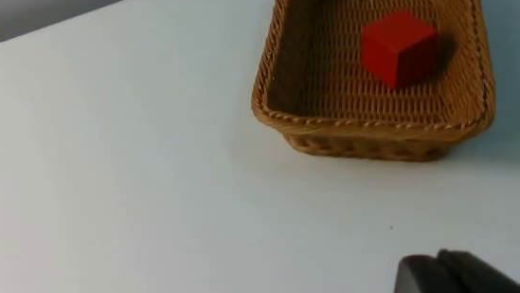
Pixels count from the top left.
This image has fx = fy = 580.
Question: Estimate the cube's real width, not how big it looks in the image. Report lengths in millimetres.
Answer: Something like 78 mm.

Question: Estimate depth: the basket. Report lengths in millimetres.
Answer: Looks like 615 mm.

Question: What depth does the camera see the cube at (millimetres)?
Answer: About 540 mm from the camera.

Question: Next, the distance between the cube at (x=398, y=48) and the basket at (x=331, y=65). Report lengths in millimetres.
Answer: approx 89 mm

